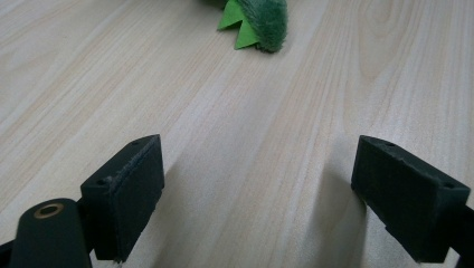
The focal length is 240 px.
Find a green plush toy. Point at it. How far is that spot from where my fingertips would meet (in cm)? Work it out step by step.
Where the fingertips would meet: pixel (257, 150), depth ≈ 11.4 cm
Green plush toy: pixel (261, 13), depth ≈ 12.8 cm
Forward = object depth − fingertip depth = 12.8 − 11.4 = 1.4 cm
Right of the fingertips ≈ 0.3 cm
Down from the fingertips ≈ -7.1 cm
Straight-line distance = √(forward² + right² + down²) = √(1.4² + 0.3² + (-7.1)²) = 7.2 cm
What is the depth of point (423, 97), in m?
0.126
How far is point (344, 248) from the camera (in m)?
0.093
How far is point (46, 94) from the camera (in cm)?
12.6
